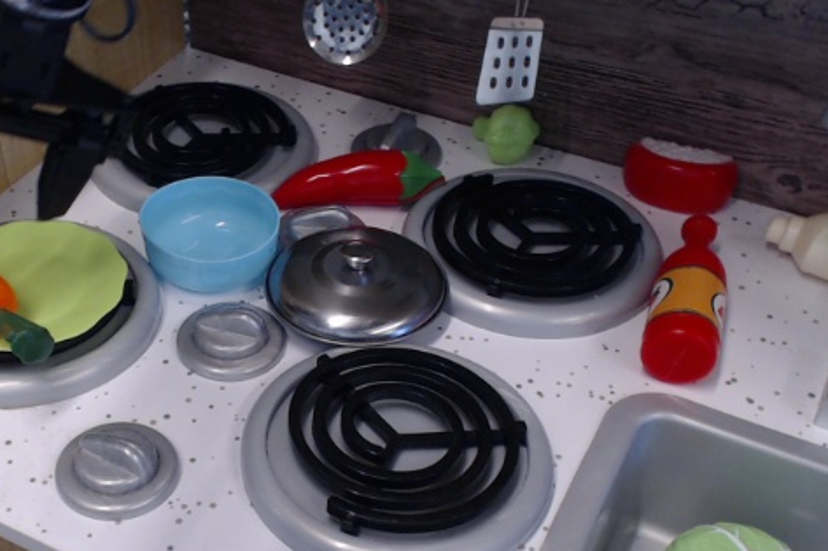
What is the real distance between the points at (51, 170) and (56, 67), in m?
0.07
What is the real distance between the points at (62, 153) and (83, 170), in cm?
1.2
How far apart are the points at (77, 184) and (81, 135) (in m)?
0.03
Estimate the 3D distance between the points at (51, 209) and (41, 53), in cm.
8.4
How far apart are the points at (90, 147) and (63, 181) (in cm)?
2.3
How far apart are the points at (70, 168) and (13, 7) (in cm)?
8.4
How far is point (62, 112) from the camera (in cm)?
46.4
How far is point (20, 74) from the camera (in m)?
0.43
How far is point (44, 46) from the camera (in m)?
0.42
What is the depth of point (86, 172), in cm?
46.9
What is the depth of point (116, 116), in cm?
46.1
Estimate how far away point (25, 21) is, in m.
0.40
